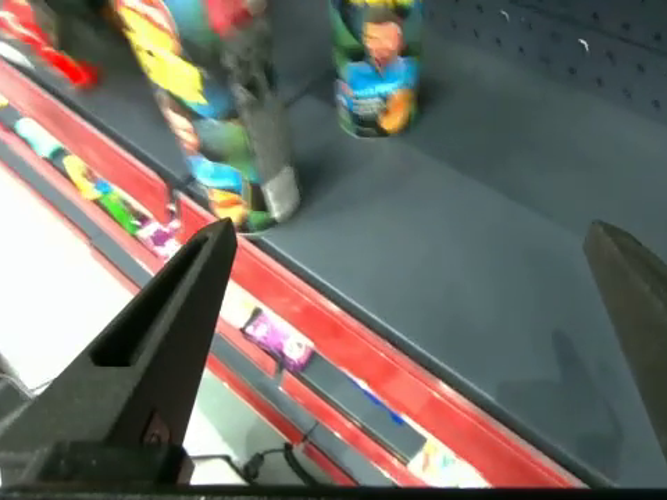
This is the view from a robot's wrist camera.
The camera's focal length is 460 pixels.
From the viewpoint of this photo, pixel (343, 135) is 38cm away.
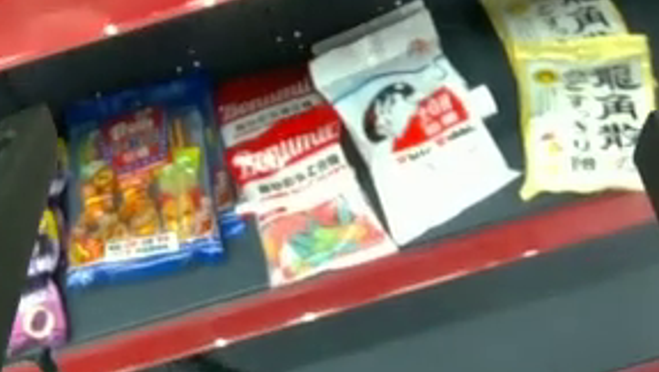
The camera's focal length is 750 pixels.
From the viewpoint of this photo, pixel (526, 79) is 79cm away.
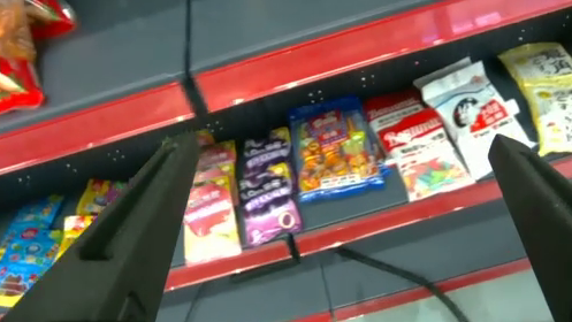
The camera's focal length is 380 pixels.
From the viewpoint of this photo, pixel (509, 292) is 99cm away.
